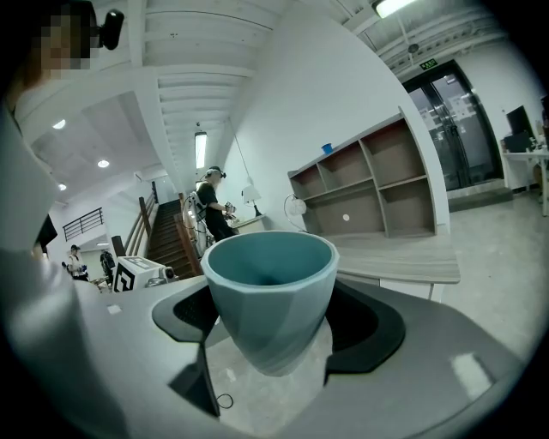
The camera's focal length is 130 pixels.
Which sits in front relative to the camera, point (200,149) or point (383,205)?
It looks like point (383,205) is nearer.
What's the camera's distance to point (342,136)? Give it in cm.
About 71.0 cm.
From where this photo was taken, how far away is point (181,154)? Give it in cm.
The camera is 225.9 cm from point (181,154).
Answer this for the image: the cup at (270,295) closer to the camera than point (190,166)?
Yes.
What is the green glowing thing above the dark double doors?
An exit sign
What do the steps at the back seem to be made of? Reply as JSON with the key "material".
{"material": "wood"}
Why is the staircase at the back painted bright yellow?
It isn't yellow; it's dark brown.
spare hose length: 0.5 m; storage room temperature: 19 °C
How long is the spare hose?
The spare hose is 0.5 m long.
